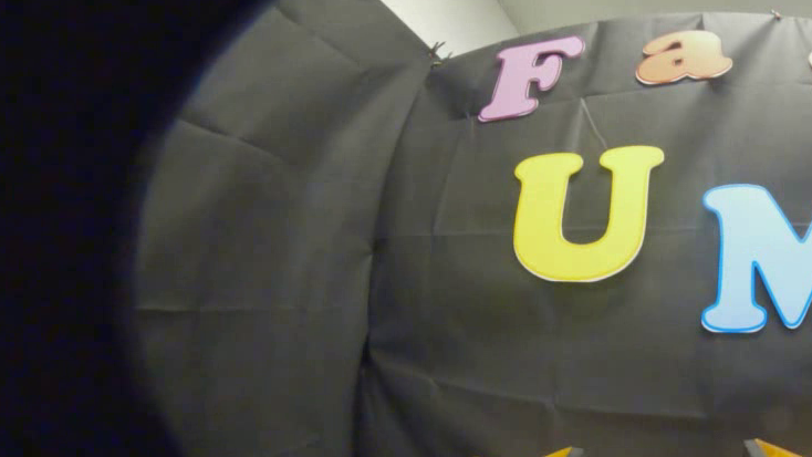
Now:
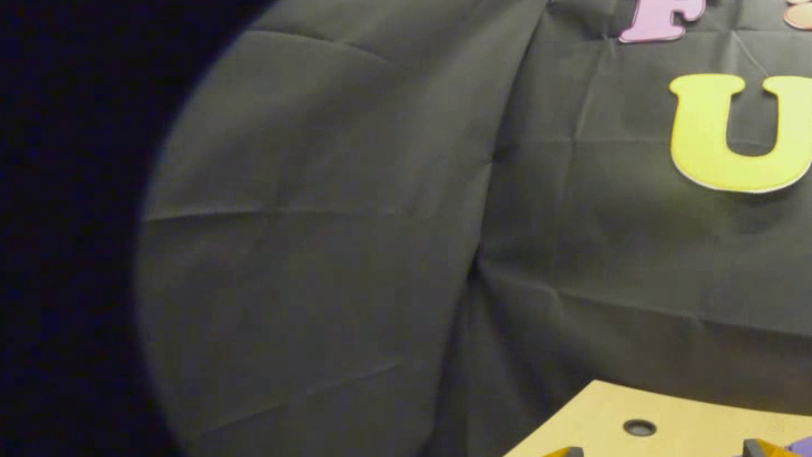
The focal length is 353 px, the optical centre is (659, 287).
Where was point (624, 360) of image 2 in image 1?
[497, 439]
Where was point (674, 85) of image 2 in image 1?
[518, 170]
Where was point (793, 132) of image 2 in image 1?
[625, 211]
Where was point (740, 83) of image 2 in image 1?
[578, 161]
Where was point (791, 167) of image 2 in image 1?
[622, 251]
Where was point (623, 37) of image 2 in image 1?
[482, 115]
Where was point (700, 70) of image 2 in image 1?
[546, 149]
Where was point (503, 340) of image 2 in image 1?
[400, 421]
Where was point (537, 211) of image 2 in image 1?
[409, 303]
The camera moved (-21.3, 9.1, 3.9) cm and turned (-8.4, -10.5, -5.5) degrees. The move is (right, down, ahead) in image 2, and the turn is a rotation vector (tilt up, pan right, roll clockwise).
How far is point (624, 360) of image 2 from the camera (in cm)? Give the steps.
Match in image 1: (497, 439)
Lens distortion: too large to triangulate
Depth ≈ 83.0 cm
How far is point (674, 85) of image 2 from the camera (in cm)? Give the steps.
Match in image 1: (518, 170)
Lens distortion: too large to triangulate
Depth ≈ 76.4 cm
